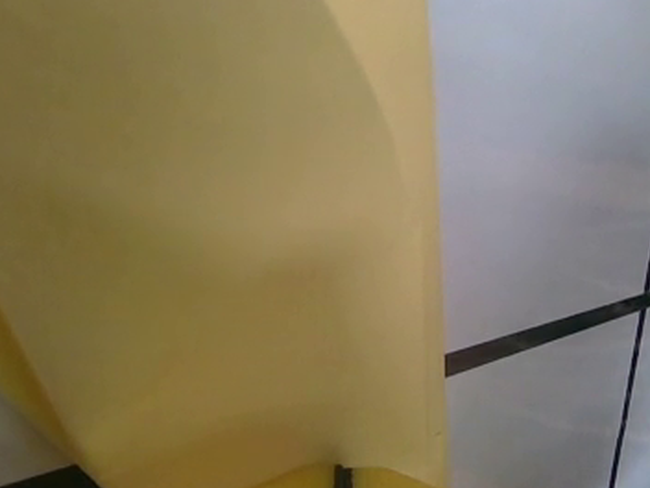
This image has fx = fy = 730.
the surface at (523,341) behind the surface at (170,448) (depth): 2.2 in
camera proximity the surface at (381,244) vs the surface at (139,135): The surface at (139,135)
closest between the surface at (144,477) and the surface at (385,385): The surface at (144,477)
the surface at (381,244) → the surface at (170,448) length: 1.4 in
the surface at (266,267) observed depth: 3.1 in
